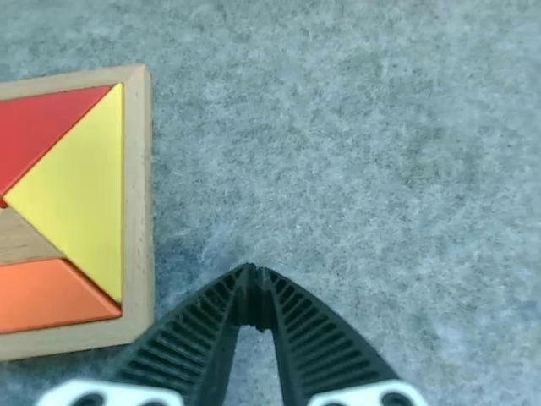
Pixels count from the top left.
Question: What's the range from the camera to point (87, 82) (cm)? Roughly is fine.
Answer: 17 cm.

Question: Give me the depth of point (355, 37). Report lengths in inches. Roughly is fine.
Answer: 7 in.

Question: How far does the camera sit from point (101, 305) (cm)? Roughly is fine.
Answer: 14 cm.

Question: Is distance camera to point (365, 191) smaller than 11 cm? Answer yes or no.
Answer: No.

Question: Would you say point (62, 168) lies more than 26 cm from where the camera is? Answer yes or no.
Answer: No.

